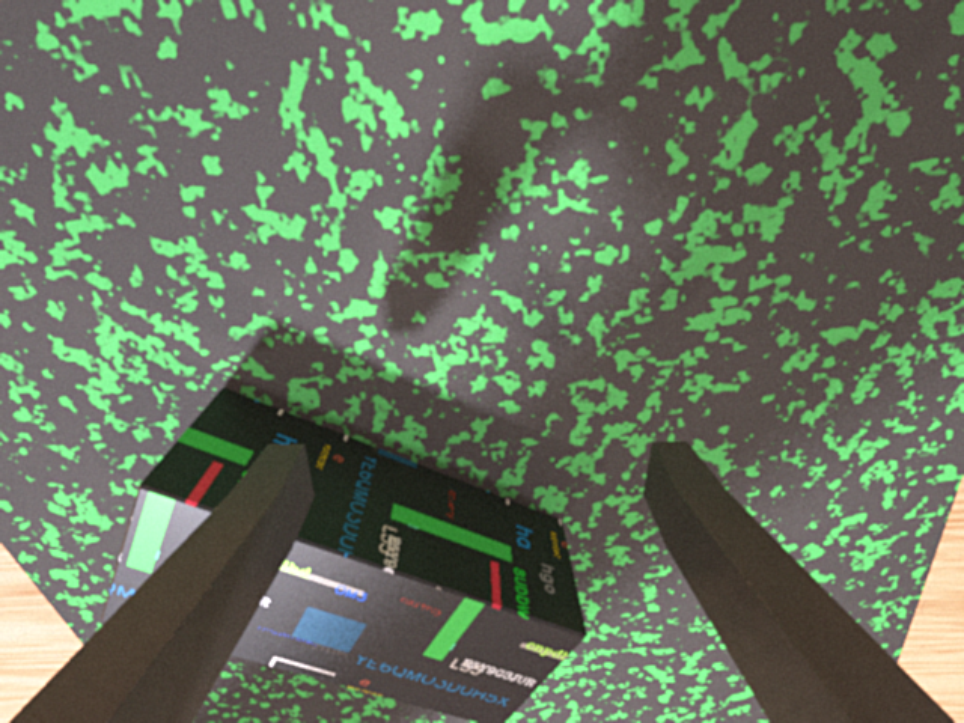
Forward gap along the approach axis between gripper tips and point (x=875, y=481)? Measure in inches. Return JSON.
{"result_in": 2.2}

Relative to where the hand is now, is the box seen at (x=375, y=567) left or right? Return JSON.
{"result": "left"}

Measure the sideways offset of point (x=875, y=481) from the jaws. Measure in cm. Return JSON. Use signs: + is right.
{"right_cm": 16.1}

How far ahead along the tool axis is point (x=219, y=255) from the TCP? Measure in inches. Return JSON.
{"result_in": 2.0}

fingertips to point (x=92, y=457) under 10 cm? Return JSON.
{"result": false}

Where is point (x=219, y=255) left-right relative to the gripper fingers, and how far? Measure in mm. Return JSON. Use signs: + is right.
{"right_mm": -81}

